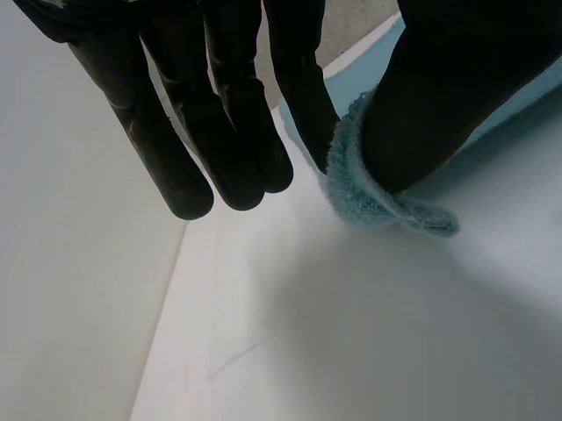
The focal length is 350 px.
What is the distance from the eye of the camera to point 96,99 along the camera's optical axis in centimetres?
46.6

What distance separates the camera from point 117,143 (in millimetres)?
444

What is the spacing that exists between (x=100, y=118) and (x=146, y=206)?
14.0cm

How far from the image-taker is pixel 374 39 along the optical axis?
570mm

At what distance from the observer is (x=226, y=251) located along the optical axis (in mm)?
315

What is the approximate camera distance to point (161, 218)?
1.401 feet

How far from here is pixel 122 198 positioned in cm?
39.4

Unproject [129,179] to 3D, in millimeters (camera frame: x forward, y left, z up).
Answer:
(423, 187, 42)

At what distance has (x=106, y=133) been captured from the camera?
43.9cm

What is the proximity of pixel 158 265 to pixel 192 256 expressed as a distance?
0.05 metres

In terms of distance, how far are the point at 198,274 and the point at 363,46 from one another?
480 millimetres

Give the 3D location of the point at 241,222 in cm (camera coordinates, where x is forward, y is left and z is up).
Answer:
(33.7, 4.0, -0.9)

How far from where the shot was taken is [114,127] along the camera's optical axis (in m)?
0.46

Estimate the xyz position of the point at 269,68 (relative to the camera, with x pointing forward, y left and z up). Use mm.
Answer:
(625, 23, 263)

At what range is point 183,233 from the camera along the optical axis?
444 millimetres
